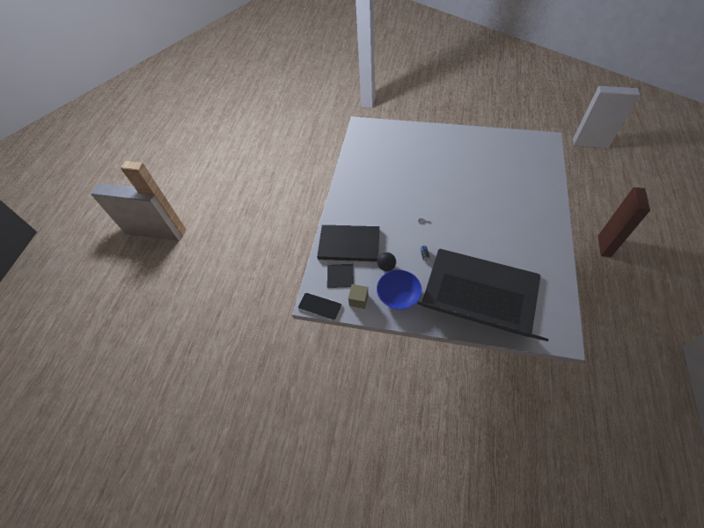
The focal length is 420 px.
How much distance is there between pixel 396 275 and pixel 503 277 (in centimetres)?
36.0

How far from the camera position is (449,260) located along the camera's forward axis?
4.752 ft

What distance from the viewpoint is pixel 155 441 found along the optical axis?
1843 mm

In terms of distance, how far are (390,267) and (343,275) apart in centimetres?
16.6

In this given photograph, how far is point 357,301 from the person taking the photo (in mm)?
1347

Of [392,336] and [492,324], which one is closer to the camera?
[492,324]

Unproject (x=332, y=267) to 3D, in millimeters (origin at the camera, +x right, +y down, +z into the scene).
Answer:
(-70, 14, 1472)

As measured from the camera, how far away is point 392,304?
1.373 m

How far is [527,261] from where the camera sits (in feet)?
4.727

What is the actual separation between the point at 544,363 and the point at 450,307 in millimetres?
866

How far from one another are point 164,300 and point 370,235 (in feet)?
4.346

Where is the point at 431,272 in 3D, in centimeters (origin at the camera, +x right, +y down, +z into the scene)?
(27.3, 2.9, 142.8)

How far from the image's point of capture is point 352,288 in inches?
53.73

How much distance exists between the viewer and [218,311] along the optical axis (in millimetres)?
2175

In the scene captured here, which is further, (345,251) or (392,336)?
(392,336)

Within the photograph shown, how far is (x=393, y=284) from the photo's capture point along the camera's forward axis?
1420 millimetres

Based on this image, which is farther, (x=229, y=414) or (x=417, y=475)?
(x=229, y=414)
